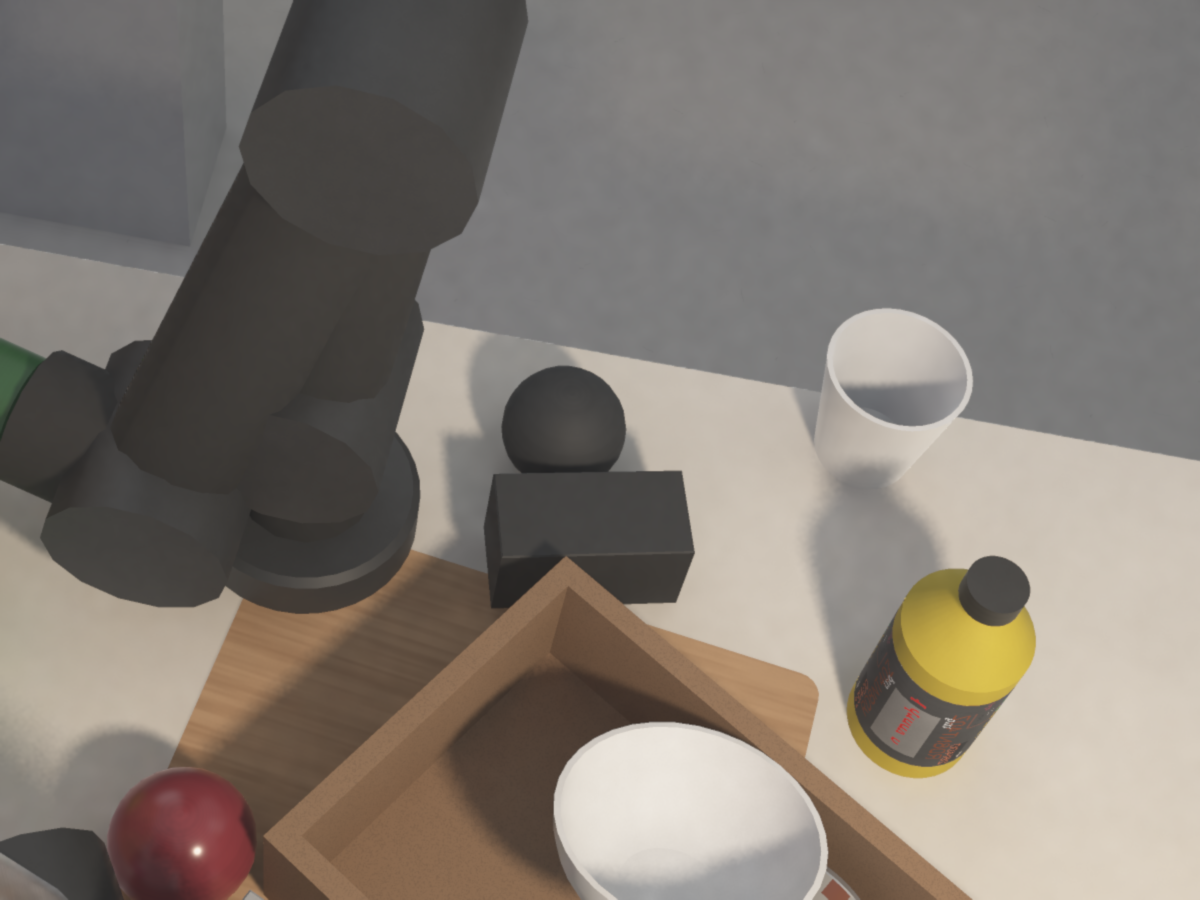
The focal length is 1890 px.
### Which of the cup at (890, 387) and the bottle at (943, 667) is at the front, depth-wise?
The bottle is in front.

### Which one is closer to the lens, the ball at (563, 423) or the surface at (821, 289), in this image?
Closer: the ball at (563, 423)

### depth from camera for the surface at (143, 603)
Answer in mm. Roughly is fine.
The camera is 921 millimetres from the surface at (143, 603).

